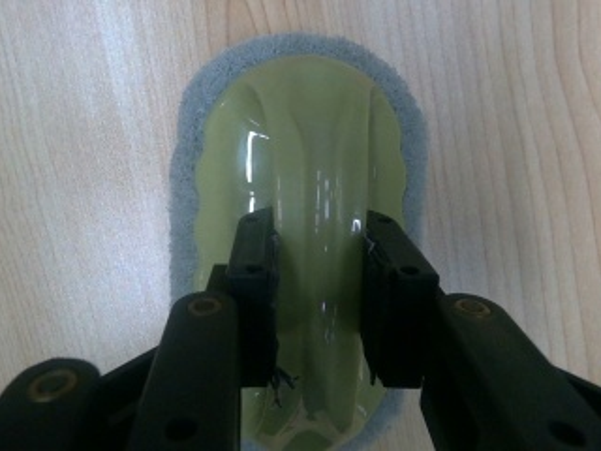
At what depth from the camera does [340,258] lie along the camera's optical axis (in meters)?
0.090

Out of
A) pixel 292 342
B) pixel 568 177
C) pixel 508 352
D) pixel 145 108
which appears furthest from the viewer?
pixel 568 177

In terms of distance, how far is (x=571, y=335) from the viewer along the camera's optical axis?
0.169 metres

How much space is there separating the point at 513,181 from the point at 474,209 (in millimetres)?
18

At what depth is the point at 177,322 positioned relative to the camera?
0.067 meters

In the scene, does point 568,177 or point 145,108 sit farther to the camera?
point 568,177

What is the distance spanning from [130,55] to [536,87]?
0.143m

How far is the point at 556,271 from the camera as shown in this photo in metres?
0.164

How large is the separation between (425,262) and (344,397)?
0.121 feet

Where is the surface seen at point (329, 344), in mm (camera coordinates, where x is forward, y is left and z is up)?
(90, -6, -26)

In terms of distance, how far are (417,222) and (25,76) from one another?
146 millimetres

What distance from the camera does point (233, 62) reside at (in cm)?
13.8

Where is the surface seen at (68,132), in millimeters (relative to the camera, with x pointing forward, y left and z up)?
(134, 80, 32)

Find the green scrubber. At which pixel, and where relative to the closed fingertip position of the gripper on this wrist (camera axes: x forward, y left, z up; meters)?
(303, 179), offset (-0.025, 0.001, 0.016)

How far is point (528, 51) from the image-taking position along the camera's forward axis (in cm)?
14.9

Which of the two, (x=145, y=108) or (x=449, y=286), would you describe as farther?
(x=449, y=286)

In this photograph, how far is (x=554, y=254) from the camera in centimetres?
16.3

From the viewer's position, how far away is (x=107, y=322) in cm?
14.6
